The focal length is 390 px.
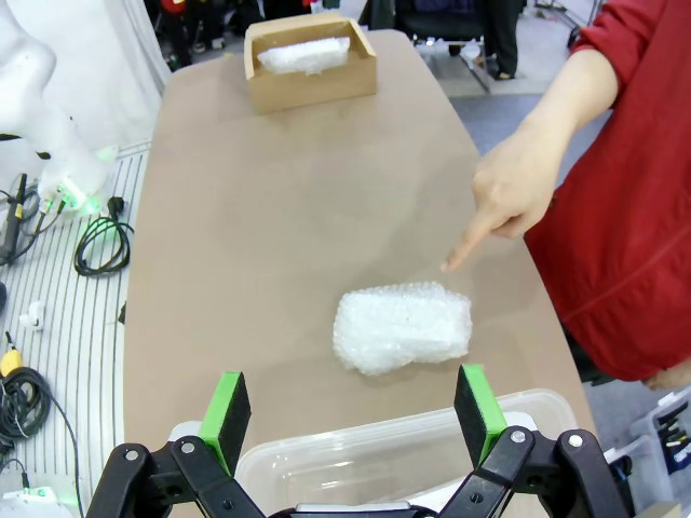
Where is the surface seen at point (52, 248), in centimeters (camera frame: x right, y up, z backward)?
(-70.8, 4.1, -76.1)

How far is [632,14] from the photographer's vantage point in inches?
13.78

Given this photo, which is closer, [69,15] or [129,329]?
[129,329]

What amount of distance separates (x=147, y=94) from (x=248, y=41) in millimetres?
1392

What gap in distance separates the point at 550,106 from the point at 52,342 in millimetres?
934

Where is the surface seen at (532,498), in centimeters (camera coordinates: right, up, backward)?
(21.6, -26.9, -36.4)

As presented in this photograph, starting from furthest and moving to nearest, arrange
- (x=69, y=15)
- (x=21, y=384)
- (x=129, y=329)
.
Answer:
1. (x=69, y=15)
2. (x=21, y=384)
3. (x=129, y=329)

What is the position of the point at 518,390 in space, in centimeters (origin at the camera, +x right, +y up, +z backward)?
(21.0, -15.2, -43.4)

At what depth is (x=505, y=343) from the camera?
0.466 m

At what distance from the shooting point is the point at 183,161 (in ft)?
2.192

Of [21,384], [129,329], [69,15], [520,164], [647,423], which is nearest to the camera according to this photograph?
[520,164]

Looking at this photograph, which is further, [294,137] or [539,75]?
[539,75]

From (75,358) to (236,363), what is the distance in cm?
41.7

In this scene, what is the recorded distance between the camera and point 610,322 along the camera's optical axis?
515 millimetres

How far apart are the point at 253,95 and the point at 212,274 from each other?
358 millimetres

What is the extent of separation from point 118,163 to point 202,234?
52.8 cm

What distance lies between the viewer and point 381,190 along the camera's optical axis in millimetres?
600

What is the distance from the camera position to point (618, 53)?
14.84 inches

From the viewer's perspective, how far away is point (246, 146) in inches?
26.53

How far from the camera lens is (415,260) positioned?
0.535 m

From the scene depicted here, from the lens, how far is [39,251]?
2.495ft

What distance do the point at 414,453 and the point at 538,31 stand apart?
3.522 m

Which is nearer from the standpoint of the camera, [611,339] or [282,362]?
[282,362]
